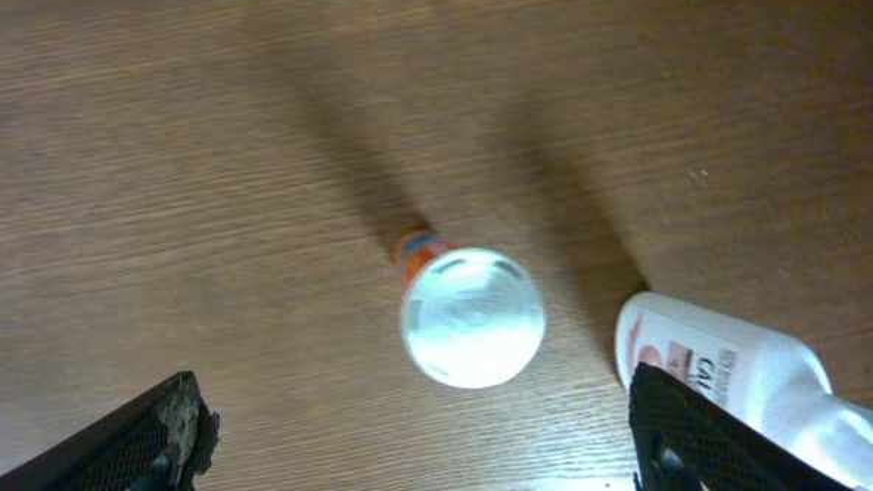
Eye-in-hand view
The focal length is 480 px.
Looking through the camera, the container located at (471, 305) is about 11.4 cm away.
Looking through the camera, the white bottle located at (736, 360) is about 17.3 cm away.
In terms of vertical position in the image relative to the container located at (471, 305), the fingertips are further down.
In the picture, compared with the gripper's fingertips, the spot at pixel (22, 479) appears lower.
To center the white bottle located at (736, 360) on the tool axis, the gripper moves 12.4 cm right and 4.6 cm down.
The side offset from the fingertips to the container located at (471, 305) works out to 1.8 cm right.
